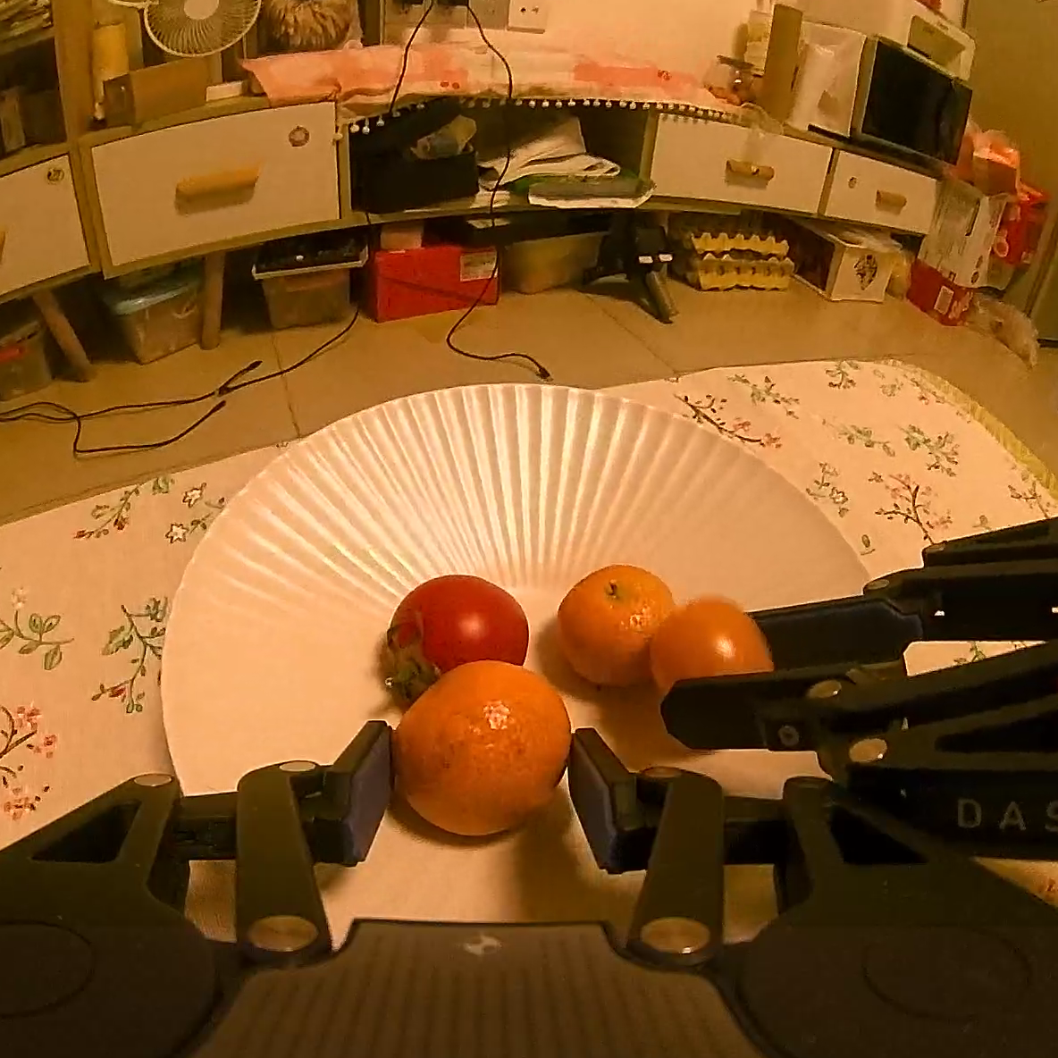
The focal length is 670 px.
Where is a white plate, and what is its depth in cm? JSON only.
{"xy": [523, 486], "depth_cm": 23.8}
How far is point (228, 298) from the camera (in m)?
1.00
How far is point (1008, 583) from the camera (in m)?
0.13
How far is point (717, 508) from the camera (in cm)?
22.6
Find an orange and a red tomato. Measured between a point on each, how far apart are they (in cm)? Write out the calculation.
Orange: pixel (482, 743), depth ≈ 13.6 cm
Red tomato: pixel (457, 618), depth ≈ 17.9 cm
Offset in the image plane ≈ 2.5 cm
Depth offset = 17.9 - 13.6 = 4.3 cm
Total distance = √(offset in the image plane² + depth offset²) = √(2.5² + 4.3²) = 5.0 cm
